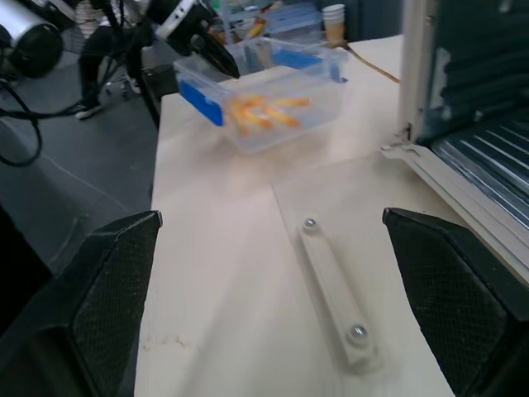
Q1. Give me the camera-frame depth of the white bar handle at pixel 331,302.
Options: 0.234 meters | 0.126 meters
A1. 0.234 meters

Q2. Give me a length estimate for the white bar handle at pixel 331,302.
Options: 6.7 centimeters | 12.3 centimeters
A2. 12.3 centimeters

